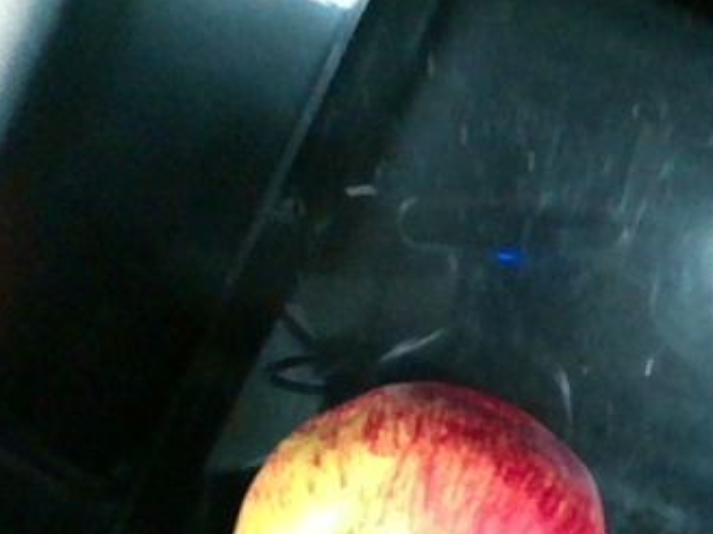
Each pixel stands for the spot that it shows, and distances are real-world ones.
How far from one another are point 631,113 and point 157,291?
4.40 inches

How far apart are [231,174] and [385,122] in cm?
4.0

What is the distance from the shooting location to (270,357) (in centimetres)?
20.9

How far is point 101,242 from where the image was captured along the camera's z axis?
150 millimetres

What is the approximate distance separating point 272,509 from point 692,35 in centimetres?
13.8

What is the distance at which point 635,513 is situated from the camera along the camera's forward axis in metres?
0.194

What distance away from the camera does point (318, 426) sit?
0.146m

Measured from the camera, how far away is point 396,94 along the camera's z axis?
20.0 centimetres

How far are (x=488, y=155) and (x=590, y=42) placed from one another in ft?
0.115

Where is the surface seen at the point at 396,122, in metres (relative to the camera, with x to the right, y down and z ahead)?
(0.010, -0.034, 0.201)

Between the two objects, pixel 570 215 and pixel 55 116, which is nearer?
pixel 55 116

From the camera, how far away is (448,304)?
0.657 feet

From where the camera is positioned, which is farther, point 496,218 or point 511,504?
point 496,218

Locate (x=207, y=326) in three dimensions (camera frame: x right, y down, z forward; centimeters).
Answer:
(-3.6, 1.5, 21.2)

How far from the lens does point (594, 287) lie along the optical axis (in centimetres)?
19.3

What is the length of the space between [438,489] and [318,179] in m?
0.096

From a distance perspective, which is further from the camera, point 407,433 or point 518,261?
point 518,261

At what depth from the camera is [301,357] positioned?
0.682 feet

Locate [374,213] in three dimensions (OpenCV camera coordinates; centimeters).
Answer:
(0.5, -1.3, 20.3)

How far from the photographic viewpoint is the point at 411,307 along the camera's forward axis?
0.202 m

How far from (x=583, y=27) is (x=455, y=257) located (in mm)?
61
